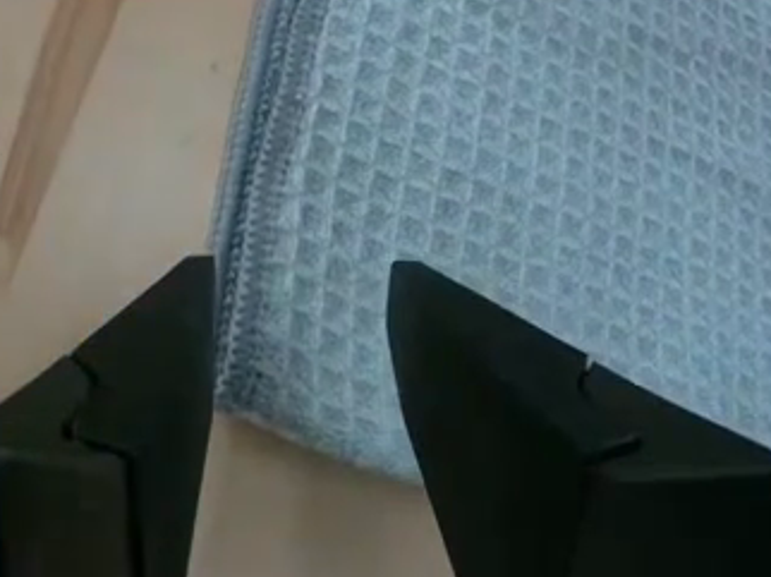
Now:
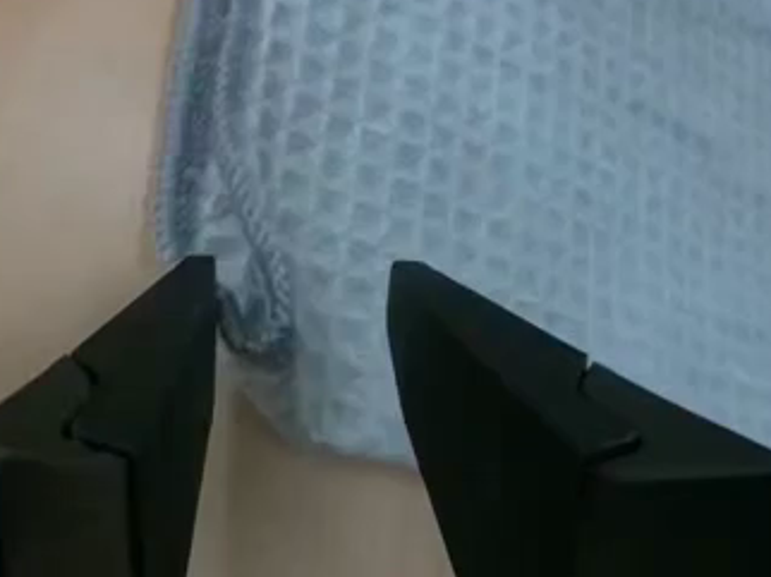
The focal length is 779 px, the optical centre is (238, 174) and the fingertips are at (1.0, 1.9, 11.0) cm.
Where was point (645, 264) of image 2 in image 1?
[690, 307]
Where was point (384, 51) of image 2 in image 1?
[427, 114]
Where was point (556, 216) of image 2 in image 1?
[596, 262]
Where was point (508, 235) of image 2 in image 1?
[547, 280]
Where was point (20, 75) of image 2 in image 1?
[109, 153]
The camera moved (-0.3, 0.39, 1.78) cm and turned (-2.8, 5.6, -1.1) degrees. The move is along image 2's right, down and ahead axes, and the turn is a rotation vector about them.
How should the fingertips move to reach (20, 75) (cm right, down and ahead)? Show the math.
In image 1: (109, 153)
Lens distortion: small
With the camera's turn undone = (109, 153) rotated by (2.8, -5.6, 1.1) degrees = (30, 111)
Shift in y = 111 - 75 = 36 px
Pixels from centre = 111 - 174 = -63 px
Depth = (focal length * move down - pixels from centre * move ahead) / shift = (779 * 0.39 - (-63) * 1.78) / 36 = (303.81 - (-112.14)) / 36 = 415.95 / 36 = 11.6 cm
Right of the camera = (x - centre x) * depth / focal length = (20 - 238) * 11.6 / 779 = -3.2 cm
Down from the camera = (y - centre y) * depth / focal length = (75 - 174) * 11.6 / 779 = -1.5 cm
From the fingertips = (right, down, depth) - fingertips = (-3.2, -1.5, 11.6) - (1.0, 1.9, 11.0) = (-4.2, -3.4, 0.6) cm
Would closing now pinch that exact spot? no
